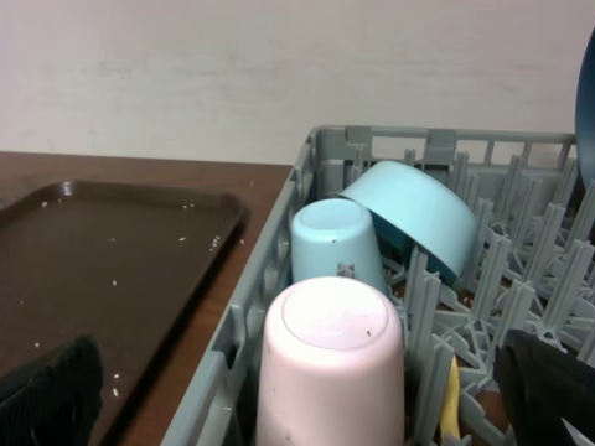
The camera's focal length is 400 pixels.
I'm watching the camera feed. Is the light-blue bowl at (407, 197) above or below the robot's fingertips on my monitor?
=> In the picture, the light-blue bowl at (407, 197) is above the robot's fingertips.
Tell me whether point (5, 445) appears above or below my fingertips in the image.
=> Point (5, 445) appears below the fingertips in the image.
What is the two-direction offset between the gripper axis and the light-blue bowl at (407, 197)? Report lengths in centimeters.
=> Shift 8.3 cm right and 3.4 cm down.
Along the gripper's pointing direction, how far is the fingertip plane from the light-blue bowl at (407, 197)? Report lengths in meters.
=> About 0.201 m along the axis.
